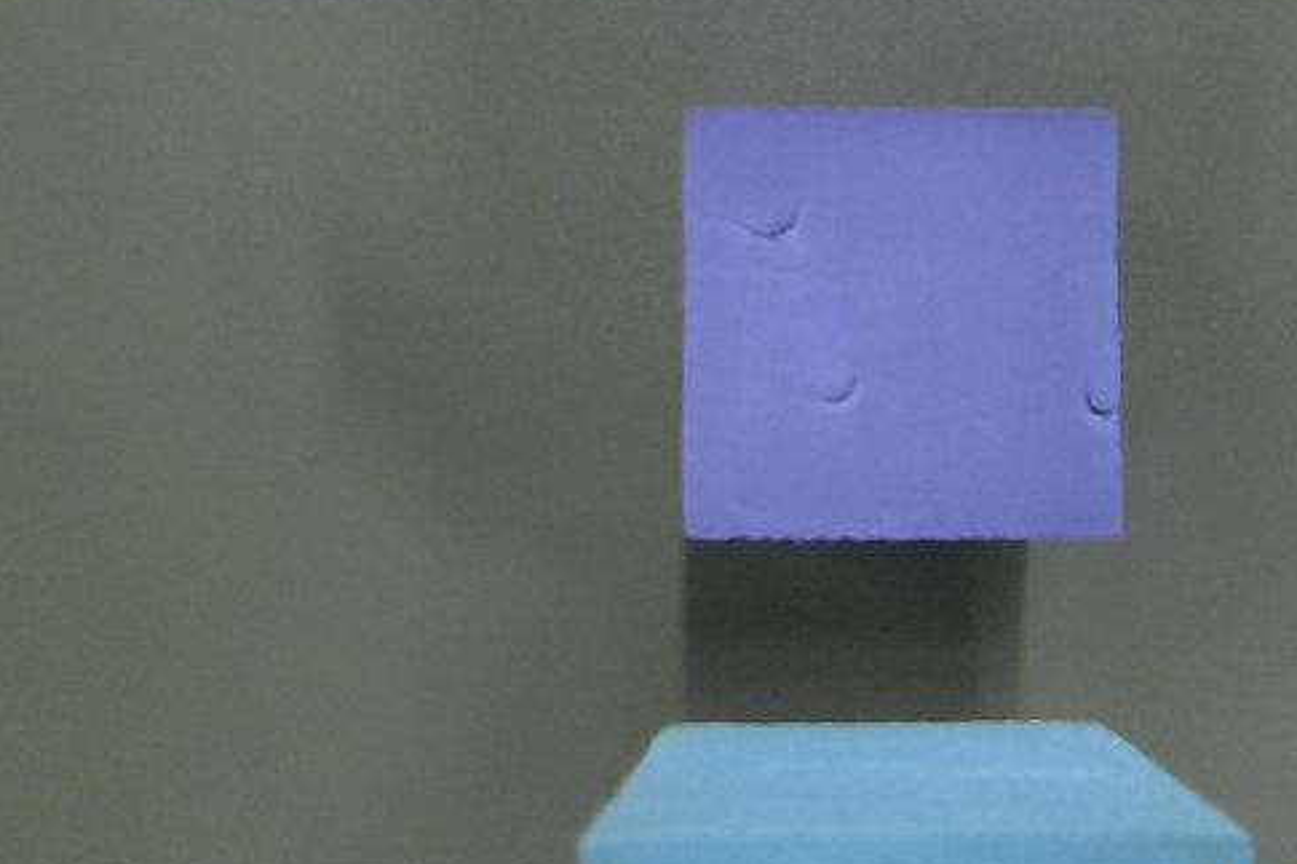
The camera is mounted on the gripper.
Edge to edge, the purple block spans 6.0 centimeters.
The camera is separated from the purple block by 17.1 centimeters.
